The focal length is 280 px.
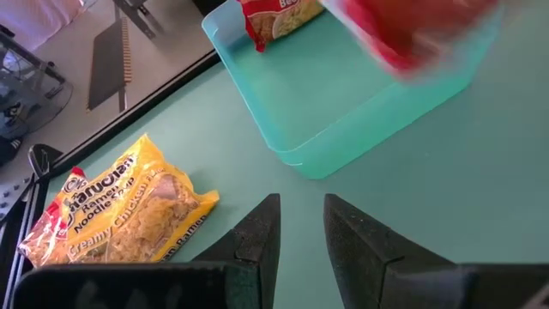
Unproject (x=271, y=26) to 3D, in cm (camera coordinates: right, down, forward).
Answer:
(-0.7, -16.1, 34.1)

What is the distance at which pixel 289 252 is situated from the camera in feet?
0.730

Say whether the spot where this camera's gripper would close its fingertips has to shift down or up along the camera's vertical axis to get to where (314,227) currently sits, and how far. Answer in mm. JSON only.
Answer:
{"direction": "down", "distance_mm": 38}

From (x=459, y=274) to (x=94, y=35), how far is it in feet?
13.985

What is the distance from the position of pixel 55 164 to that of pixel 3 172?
2.955m

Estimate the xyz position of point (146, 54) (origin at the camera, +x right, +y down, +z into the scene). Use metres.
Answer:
(-1.186, -0.933, 2.505)

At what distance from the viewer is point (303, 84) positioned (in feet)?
1.006

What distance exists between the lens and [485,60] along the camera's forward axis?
23.2cm

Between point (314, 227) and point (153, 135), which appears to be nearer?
point (314, 227)

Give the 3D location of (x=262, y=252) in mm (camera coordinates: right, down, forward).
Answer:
(-3, 22, 64)

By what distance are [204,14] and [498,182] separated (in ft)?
8.821

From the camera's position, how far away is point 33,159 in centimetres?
41.1

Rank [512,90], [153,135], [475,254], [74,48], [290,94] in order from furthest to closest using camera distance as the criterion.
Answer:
[74,48]
[153,135]
[290,94]
[512,90]
[475,254]

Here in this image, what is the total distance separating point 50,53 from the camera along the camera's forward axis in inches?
142.40

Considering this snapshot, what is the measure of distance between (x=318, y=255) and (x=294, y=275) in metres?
0.024

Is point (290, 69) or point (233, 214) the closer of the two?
point (233, 214)

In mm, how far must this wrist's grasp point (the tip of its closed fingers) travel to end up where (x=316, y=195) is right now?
130

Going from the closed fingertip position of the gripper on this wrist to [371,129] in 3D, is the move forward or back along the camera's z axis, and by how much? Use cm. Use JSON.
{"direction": "forward", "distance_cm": 10.5}

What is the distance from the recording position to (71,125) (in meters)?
2.413

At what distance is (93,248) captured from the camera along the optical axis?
0.247 m

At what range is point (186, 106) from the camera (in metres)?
0.378

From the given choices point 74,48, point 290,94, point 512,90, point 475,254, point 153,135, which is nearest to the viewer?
point 475,254

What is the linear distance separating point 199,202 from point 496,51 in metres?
0.293

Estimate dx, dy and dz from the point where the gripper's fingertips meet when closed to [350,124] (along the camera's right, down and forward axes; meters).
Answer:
(0.041, -0.042, 0.085)

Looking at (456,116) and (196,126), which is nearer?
(456,116)

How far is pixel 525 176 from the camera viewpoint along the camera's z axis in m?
0.182

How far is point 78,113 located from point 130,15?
42.60 inches
